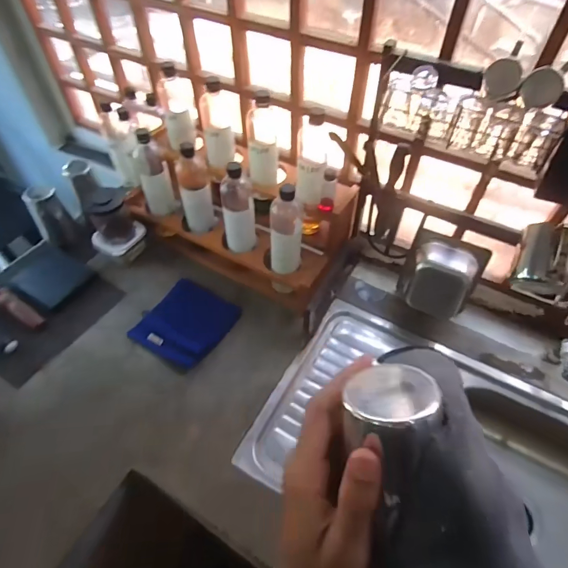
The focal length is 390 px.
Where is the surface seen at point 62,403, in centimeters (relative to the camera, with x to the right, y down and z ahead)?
(-42.5, 23.0, 75.1)

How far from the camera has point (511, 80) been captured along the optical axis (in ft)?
1.685

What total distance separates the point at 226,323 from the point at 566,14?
74.9 centimetres

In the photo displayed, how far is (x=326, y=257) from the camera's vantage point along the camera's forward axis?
86.0cm

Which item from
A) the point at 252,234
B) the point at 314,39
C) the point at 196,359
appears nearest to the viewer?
the point at 314,39

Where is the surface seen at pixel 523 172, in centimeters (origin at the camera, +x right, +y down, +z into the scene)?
(39.1, -18.3, 62.3)

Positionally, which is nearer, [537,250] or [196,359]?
[537,250]

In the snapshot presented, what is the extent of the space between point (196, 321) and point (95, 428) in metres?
0.279

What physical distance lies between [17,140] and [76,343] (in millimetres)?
1107

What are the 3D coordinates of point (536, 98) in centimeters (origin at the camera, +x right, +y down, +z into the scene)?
(33.0, -24.2, 49.7)

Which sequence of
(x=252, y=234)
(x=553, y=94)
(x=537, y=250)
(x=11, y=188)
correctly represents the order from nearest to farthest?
(x=553, y=94) < (x=537, y=250) < (x=252, y=234) < (x=11, y=188)

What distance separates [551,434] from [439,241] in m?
0.497

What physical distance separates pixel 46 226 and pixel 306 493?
3.332 feet

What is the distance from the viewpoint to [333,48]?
687 millimetres

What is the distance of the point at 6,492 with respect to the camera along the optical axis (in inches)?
26.10

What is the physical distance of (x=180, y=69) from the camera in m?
0.871

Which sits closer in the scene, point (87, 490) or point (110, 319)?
point (87, 490)

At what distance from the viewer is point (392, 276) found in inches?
37.80

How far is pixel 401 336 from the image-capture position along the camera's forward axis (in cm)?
91.0

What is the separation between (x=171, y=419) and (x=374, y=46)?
756 mm

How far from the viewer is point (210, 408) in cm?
79.3

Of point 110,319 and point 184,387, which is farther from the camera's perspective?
point 110,319

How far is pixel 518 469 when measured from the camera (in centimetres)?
81.6
